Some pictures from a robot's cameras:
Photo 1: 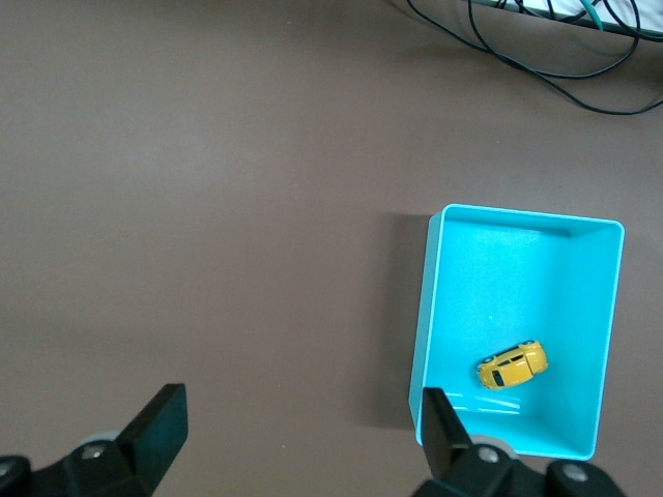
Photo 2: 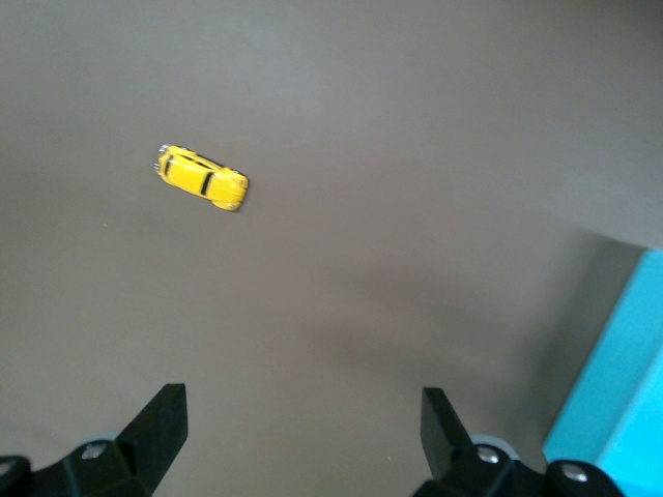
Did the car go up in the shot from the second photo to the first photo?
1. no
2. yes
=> 1. no
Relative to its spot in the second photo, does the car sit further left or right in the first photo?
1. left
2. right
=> 2. right
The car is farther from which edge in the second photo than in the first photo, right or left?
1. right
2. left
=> 1. right
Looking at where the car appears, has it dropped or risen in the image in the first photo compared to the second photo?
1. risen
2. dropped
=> 2. dropped
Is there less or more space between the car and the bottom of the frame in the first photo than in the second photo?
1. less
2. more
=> 1. less
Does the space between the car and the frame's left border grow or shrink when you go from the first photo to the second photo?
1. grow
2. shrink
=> 2. shrink
